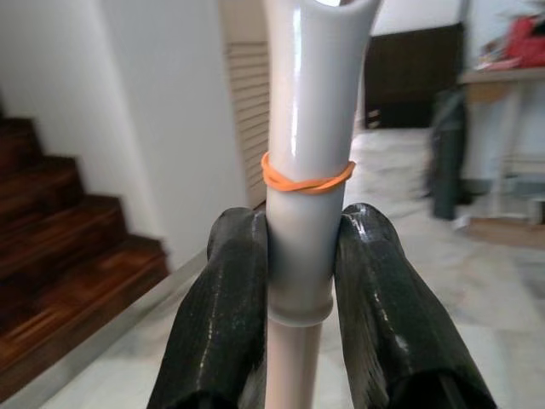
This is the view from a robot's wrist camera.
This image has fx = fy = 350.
[INFO] the spot at pixel <352, 376>–the spot at pixel <337, 44> distance (m): 0.068
[INFO] the spot at pixel <282, 88> depth value (m): 0.073
[INFO] range the spot at pixel <22, 388> to the spot at pixel <282, 88> (m): 1.170
[INFO] the spot at pixel <352, 376> depth from viewpoint (m): 0.073
